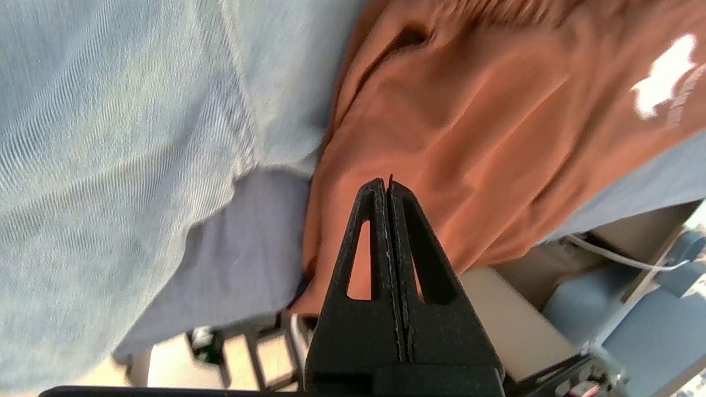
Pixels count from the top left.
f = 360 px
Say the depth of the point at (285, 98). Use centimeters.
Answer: It's 16.4 centimeters away.
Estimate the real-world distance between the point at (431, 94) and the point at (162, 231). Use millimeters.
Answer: Roughly 154 millimeters in a straight line.
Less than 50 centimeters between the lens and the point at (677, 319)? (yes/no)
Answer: no
